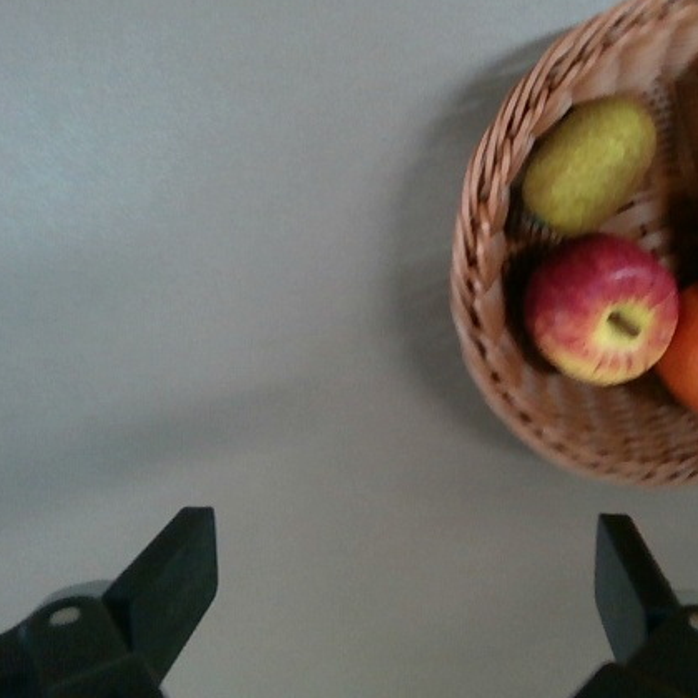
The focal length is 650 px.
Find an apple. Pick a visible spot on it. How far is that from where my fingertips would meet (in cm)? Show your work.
Where the fingertips would meet: pixel (406, 549), depth ~ 16.4 cm
Apple: pixel (602, 298), depth ~ 28.8 cm
Ahead = object depth - fingertip depth = 28.8 - 16.4 = 12.4 cm
Right of the fingertips ~ 8.0 cm
Down from the fingertips ~ -6.6 cm
Total distance = sqrt(ahead**2 + right**2 + down**2) = sqrt(12.4**2 + 8.0**2 + (-6.6)**2) = 16.2 cm
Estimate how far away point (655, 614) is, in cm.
11.3
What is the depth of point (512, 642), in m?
0.432
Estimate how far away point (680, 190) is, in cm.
34.7
